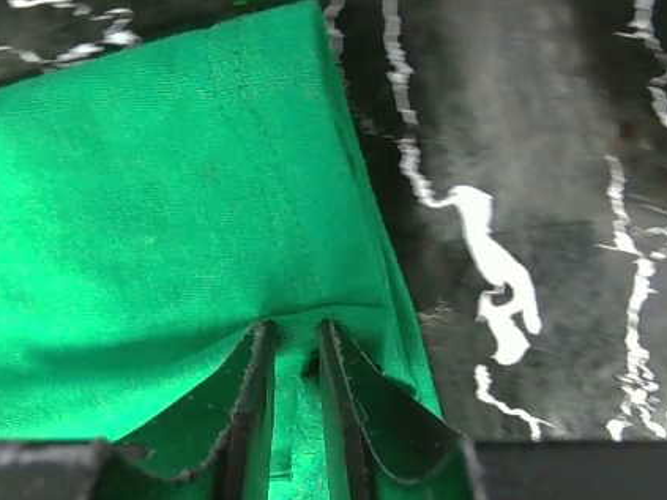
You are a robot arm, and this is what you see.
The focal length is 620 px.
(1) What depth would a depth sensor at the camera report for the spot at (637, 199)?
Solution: 142 mm
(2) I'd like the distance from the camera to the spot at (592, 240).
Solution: 146 mm
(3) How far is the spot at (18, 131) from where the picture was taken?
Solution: 127 mm
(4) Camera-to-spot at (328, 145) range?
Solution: 130 mm
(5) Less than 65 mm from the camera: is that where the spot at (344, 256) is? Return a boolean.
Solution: false
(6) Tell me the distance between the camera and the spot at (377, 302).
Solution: 145 mm
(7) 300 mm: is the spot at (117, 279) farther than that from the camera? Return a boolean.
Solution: false
